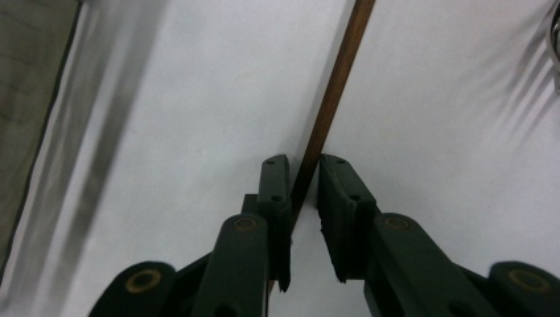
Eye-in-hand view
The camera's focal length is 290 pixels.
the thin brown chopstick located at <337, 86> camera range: 0.102 metres
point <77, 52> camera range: 0.099 metres
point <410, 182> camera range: 0.110 metres
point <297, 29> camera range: 0.098 metres
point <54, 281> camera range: 0.118 metres
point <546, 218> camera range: 0.113 metres
